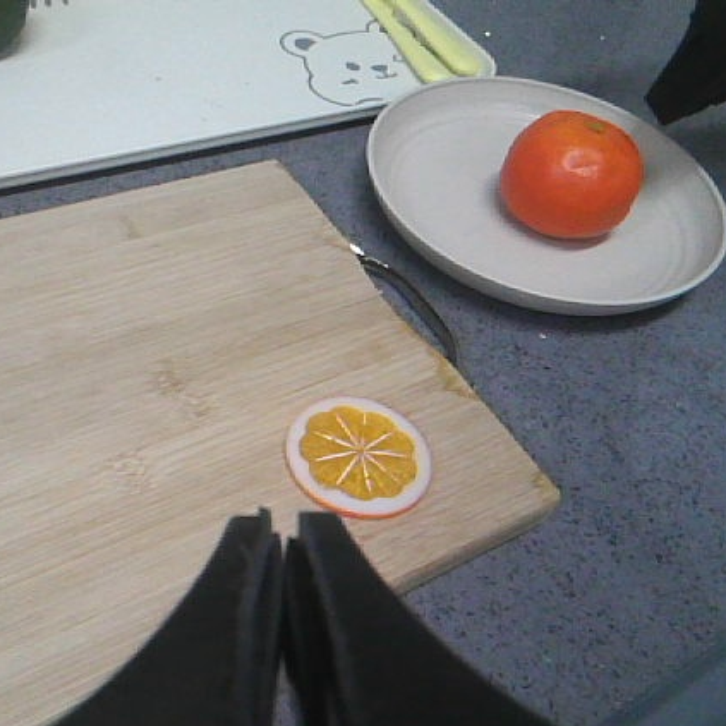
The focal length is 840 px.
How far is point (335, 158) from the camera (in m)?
0.493
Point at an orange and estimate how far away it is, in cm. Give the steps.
Pixel: (574, 167)
Edge pixels: (512, 146), (630, 205)
Size in pixels = sqrt((630 - 512)**2 + (205 - 146)**2) = 132 px
Real size ~ 6.8 cm
Depth = focal length * real size / size in pixels = 840 * 6.8 / 132 = 43.3 cm
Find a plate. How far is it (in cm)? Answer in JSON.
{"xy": [440, 141], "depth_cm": 50.8}
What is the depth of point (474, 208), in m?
0.477
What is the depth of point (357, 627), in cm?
8.7
